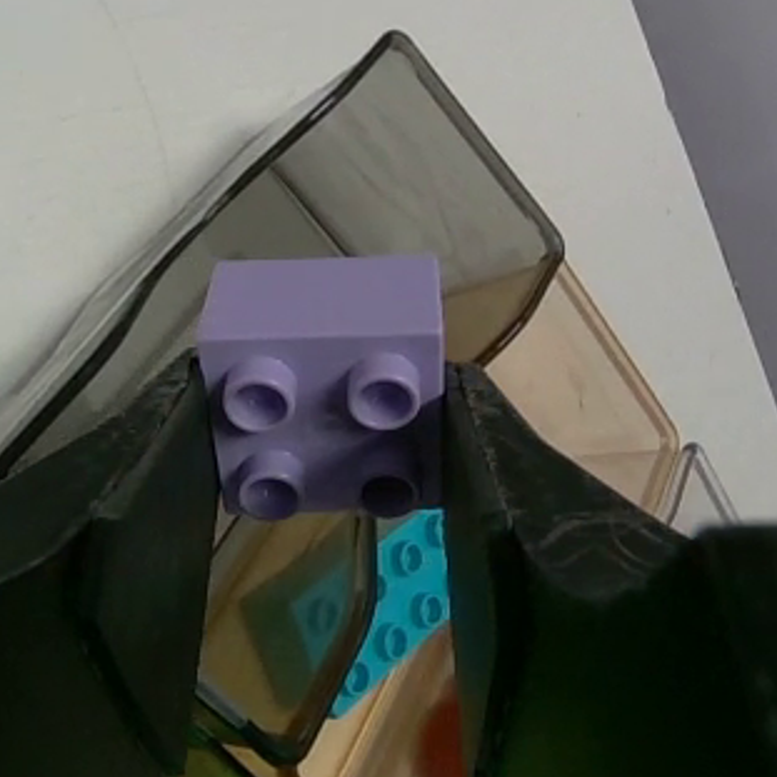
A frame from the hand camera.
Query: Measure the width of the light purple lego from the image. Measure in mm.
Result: I'd put it at 31 mm.
